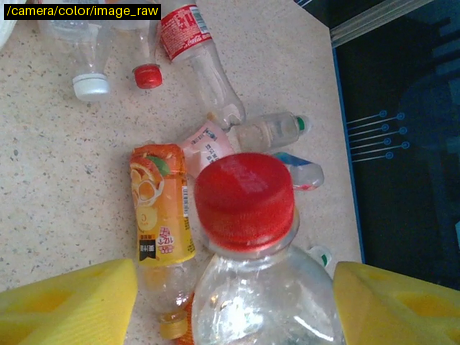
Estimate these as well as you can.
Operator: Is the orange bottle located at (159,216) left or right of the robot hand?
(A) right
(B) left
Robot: B
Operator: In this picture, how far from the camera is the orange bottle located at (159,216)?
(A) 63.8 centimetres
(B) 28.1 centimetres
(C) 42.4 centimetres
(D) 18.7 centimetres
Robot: B
